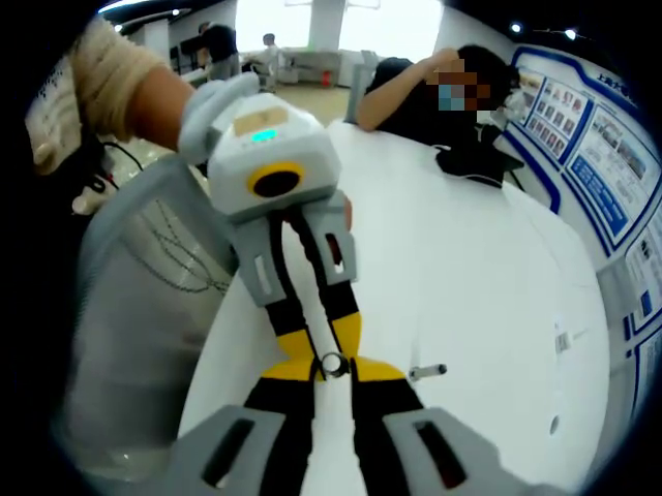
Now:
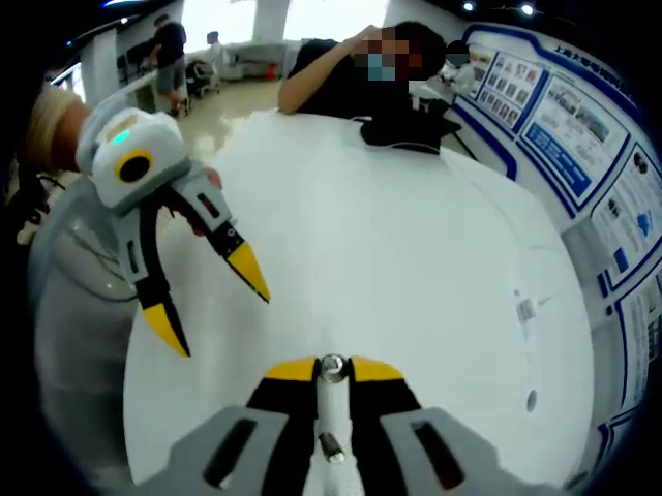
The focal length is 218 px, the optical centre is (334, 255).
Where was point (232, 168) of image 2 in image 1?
hidden
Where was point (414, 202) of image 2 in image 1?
[483, 233]
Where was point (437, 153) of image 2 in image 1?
[499, 187]
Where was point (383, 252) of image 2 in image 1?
[460, 278]
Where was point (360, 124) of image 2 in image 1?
[437, 151]
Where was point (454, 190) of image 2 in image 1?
[513, 225]
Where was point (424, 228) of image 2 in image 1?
[491, 260]
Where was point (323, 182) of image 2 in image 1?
[409, 205]
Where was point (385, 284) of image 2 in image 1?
[461, 307]
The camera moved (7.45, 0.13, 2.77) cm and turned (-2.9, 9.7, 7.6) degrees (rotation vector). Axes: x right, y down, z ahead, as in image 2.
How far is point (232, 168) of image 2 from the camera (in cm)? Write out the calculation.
Match in image 1: hidden, so can't triangulate
Depth ≈ 33.2 cm
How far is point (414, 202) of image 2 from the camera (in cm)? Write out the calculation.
Match in image 1: (483, 233)
Lens distortion: too large to triangulate
Depth ≈ 36.5 cm
